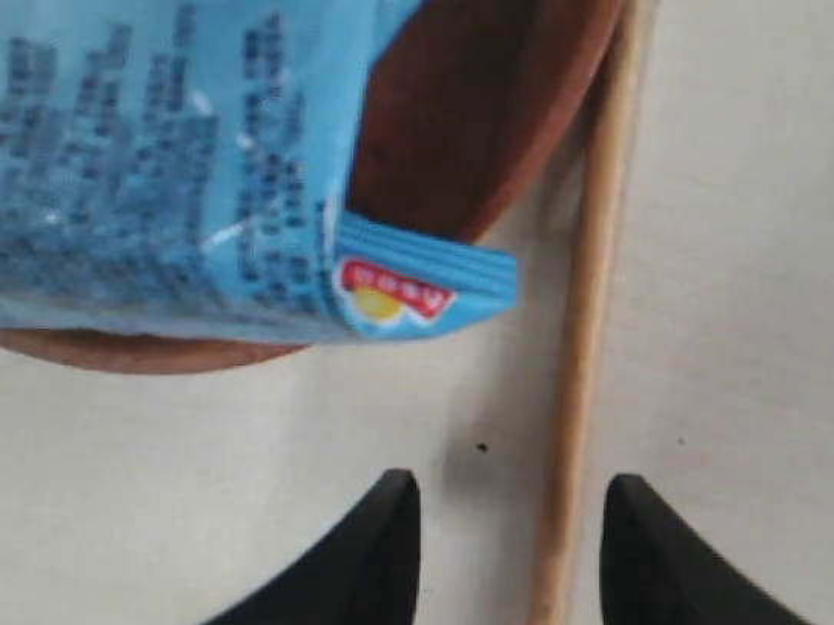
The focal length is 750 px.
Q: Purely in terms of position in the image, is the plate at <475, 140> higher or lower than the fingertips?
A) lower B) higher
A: B)
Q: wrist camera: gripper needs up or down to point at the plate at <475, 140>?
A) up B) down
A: A)
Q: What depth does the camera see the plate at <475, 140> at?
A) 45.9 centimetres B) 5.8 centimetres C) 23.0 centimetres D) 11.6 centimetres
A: D)
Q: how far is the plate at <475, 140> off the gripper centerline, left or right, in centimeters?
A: 0.4 centimetres to the left
